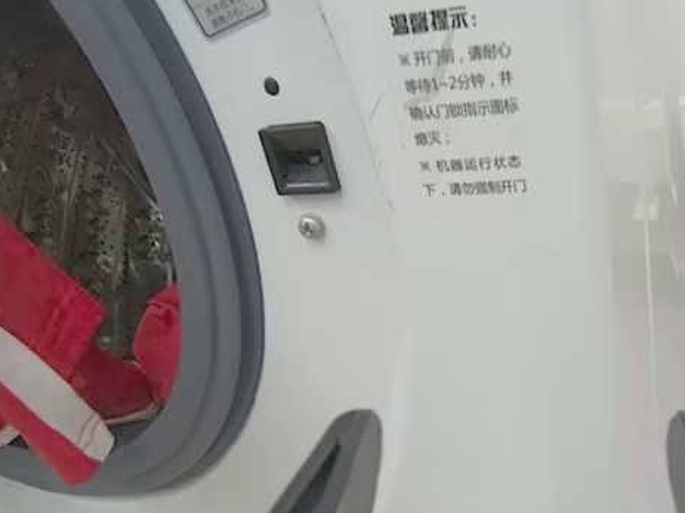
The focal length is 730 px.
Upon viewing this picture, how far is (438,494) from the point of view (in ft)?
0.81

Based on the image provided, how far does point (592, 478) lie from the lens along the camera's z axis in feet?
0.69

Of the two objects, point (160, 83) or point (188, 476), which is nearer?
point (160, 83)

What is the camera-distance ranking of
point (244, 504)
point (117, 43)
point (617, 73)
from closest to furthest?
1. point (617, 73)
2. point (117, 43)
3. point (244, 504)

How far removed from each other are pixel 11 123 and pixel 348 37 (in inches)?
20.85

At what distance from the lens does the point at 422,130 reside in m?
0.18

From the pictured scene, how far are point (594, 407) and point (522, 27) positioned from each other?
0.351 ft

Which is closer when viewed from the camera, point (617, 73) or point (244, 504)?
point (617, 73)

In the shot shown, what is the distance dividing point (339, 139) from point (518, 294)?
0.232 ft

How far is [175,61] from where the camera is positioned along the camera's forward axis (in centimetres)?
24.0

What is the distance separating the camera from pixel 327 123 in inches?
8.68

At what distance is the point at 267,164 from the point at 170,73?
0.131ft

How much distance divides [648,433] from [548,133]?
4.43 inches

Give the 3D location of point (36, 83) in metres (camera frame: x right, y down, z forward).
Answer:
(-0.244, -0.139, 0.661)

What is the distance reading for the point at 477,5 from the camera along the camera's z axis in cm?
16.5

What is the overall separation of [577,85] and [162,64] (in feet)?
0.44

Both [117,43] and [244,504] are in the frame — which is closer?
[117,43]

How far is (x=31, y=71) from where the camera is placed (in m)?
0.66

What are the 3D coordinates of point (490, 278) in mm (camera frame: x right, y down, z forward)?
(40, 6, 196)

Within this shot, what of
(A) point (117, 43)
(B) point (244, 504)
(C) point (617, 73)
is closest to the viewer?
(C) point (617, 73)

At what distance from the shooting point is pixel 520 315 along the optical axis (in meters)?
0.20

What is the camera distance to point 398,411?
24.4 centimetres

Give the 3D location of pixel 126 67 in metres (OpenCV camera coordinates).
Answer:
(-0.064, -0.057, 0.243)
